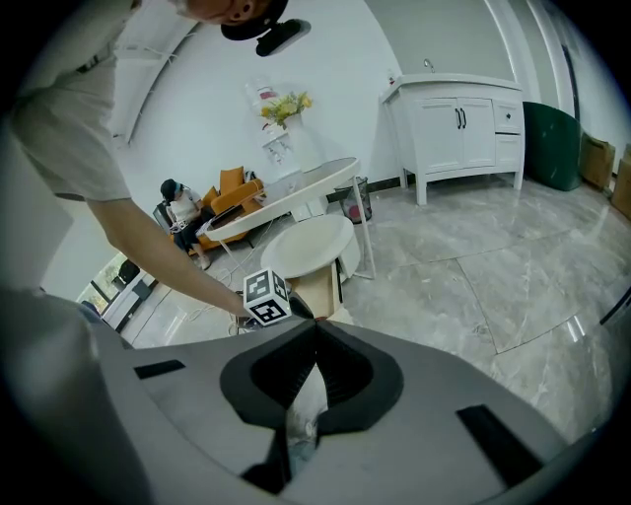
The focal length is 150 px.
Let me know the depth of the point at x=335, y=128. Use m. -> 1.079m or so.
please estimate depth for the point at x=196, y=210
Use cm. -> 146.4cm.
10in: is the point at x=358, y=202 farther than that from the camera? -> Yes
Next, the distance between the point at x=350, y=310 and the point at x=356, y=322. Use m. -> Roughly 0.053m.
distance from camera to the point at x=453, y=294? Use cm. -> Roughly 39.1cm.
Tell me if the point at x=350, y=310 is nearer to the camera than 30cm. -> No
